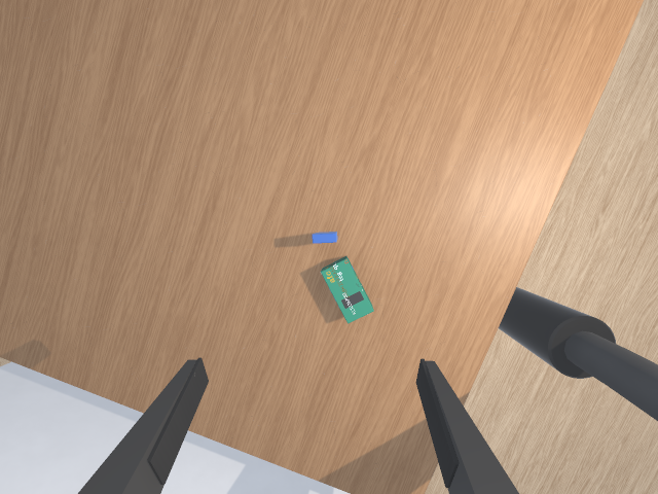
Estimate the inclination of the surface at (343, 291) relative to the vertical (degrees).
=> Around 90°
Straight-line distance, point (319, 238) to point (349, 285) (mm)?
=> Around 80 mm
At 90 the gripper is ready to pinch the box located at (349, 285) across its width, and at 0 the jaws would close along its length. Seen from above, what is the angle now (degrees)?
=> Around 63°
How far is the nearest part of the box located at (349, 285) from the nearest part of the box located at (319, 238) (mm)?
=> Around 27 mm
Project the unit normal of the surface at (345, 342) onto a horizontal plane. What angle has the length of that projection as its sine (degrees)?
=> Around 0°
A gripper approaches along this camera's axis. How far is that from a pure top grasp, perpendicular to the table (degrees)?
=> Around 6°
